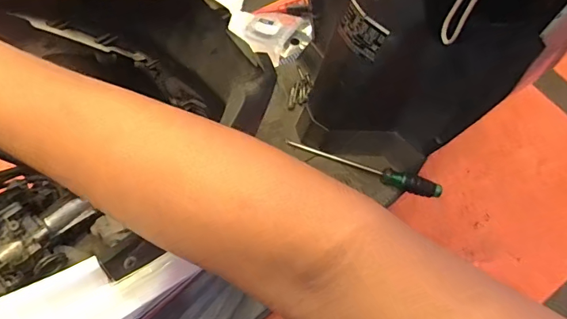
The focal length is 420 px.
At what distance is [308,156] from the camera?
778 mm

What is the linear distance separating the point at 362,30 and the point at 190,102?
0.847 feet

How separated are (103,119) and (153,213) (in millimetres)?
53

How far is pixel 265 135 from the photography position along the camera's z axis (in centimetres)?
77.6

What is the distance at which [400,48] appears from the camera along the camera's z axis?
22.70 inches

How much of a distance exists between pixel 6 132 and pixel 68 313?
121 millimetres

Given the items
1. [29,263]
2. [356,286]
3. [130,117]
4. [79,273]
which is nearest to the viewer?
[356,286]

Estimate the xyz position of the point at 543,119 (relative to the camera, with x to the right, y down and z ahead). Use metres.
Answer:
(0.702, -0.108, 1.147)

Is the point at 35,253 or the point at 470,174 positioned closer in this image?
the point at 35,253

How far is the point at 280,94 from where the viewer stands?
846 mm

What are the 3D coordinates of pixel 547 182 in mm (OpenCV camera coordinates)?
(713, 63, 1139)

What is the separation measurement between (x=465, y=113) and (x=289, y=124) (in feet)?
1.024

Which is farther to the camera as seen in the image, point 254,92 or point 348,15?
point 348,15

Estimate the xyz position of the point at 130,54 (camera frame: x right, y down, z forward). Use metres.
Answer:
(-0.187, -0.128, 0.513)

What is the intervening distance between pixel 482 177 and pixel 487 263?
9.03 inches

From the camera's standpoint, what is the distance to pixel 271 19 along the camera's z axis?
1.267 meters

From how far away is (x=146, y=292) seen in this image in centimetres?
28.9

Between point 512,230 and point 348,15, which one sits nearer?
point 348,15

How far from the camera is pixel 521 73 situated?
1.591 feet

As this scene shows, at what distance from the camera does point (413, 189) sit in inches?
29.61

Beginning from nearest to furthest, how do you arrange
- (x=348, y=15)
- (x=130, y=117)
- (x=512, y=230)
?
(x=130, y=117) < (x=348, y=15) < (x=512, y=230)

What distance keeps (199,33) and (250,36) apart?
2.582 ft

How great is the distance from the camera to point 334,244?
195 mm
